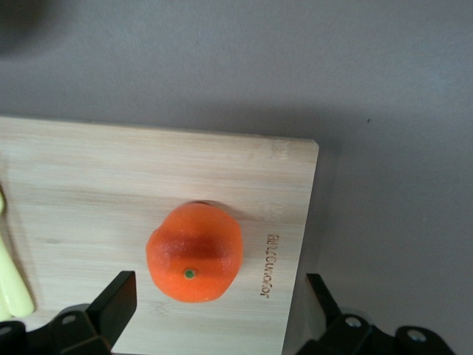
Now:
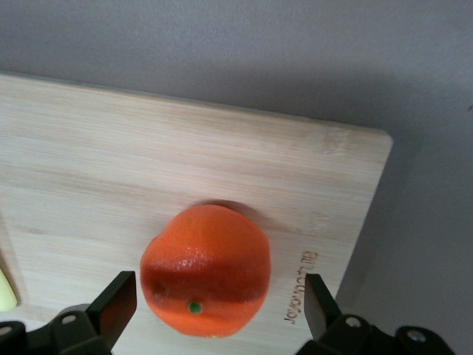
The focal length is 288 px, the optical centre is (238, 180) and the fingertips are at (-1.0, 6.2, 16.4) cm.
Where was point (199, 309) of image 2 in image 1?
[192, 275]
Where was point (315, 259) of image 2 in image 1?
[278, 240]
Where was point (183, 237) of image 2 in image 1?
[177, 225]
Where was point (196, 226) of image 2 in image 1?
[186, 218]
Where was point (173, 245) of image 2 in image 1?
[170, 230]
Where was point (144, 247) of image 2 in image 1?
[144, 243]
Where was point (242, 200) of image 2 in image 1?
[218, 198]
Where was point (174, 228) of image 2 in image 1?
[170, 220]
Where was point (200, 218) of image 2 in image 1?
[188, 212]
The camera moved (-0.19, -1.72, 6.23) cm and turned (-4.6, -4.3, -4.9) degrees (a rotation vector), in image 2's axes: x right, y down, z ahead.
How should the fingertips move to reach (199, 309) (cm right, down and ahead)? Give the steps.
In image 1: (192, 275)
Lens distortion: small
With the camera's turn undone = (192, 275) rotated by (4.6, 4.3, 4.9) degrees = (208, 246)
Shift in y = 246 − 309 = -63 px
Pixels from centre = 246 − 180 = 66 px
Depth = (focal length × move down − pixels from centre × move ahead) / shift = (288 × (-1.72) − 66 × 6.23) / (-63) = (-495.36 − 411.18) / (-63) = -906.54 / (-63) = 14.4 cm
Right of the camera = (x − centre x) × depth / focal length = (199 − 238) × 14.4 / 288 = -2.0 cm
Down from the camera = (y − centre y) × depth / focal length = (309 − 180) × 14.4 / 288 = 6.5 cm
Offset = (right, down, depth) − fingertips = (-2.0, 6.5, 14.4) − (-1.0, 6.2, 16.4) = (-1.0, 0.3, -2.0) cm
Would closing now pinch that exact spot? yes
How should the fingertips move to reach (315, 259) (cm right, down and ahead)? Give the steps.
In image 1: (278, 240)
Lens distortion: small
With the camera's turn undone = (278, 240) rotated by (4.6, 4.3, 4.9) degrees = (295, 221)
Shift in y = 221 − 259 = -38 px
Pixels from centre = 221 − 180 = 41 px
Depth = (focal length × move down − pixels from centre × move ahead) / shift = (288 × (-1.72) − 41 × 6.23) / (-38) = (-495.36 − 255.43) / (-38) = -750.79 / (-38) = 19.8 cm
Right of the camera = (x − centre x) × depth / focal length = (315 − 238) × 19.8 / 288 = 5.3 cm
Down from the camera = (y − centre y) × depth / focal length = (259 − 180) × 19.8 / 288 = 5.4 cm
Offset = (right, down, depth) − fingertips = (5.3, 5.4, 19.8) − (-1.0, 6.2, 16.4) = (6.3, -0.8, 3.4) cm
Would closing now pinch that exact spot? no
